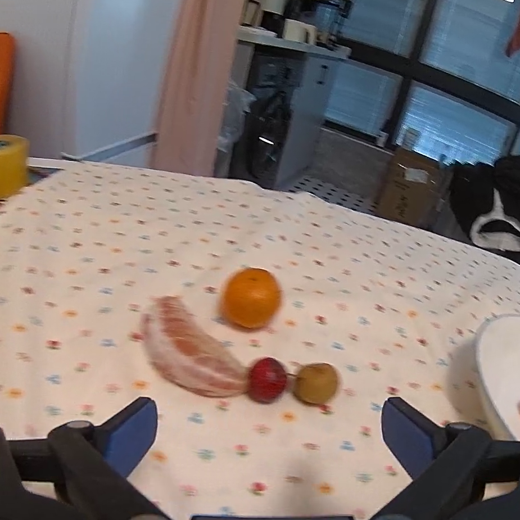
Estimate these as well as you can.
I need the width of the small brown kiwi. [cm] No need to be exact. Answer in JSON.

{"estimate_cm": 3}

Between the peeled curved pomelo wedge at [183, 353] and the round white ceramic plate, which is at greater depth? Answer in JSON.

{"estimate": "round white ceramic plate"}

Depth of the small brown kiwi from the viewer? [cm] No need to be exact. Answer in JSON.

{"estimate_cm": 25}

Not the pixel distance, the real one: how far is the peeled curved pomelo wedge at [183, 353] from the small brown kiwi at [314, 381]? [cm] No need to be exact. Answer in JSON.

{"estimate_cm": 8}

